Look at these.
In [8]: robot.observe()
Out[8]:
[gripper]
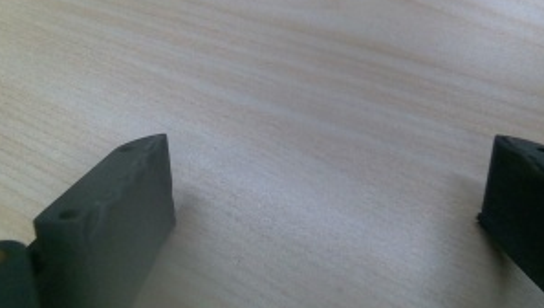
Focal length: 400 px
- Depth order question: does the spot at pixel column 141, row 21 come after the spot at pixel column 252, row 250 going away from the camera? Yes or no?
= Yes
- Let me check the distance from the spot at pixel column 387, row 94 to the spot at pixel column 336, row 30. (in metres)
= 0.03
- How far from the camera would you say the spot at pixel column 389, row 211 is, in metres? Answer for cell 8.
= 0.11
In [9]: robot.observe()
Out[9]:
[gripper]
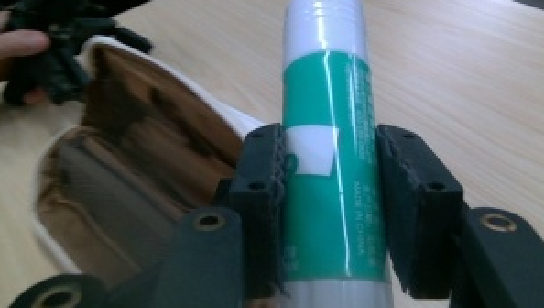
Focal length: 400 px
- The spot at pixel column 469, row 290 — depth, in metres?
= 0.07
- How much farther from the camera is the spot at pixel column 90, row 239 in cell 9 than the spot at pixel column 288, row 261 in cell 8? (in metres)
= 0.18
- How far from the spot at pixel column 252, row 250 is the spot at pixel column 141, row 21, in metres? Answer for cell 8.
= 0.09
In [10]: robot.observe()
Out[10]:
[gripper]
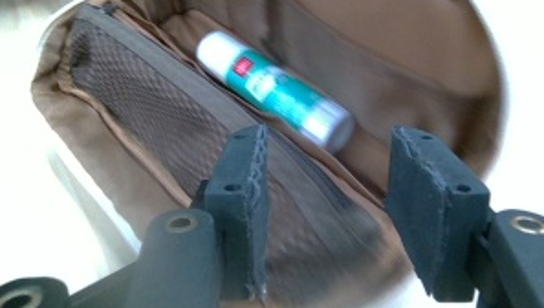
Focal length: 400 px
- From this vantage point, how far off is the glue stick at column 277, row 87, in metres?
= 0.21
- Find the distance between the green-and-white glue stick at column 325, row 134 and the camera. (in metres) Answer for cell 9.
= 0.10
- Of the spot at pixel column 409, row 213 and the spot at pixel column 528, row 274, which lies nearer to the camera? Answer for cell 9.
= spot at pixel column 528, row 274
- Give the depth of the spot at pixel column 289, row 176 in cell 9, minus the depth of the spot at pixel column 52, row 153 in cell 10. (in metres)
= -0.13
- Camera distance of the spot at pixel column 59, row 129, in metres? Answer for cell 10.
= 0.20
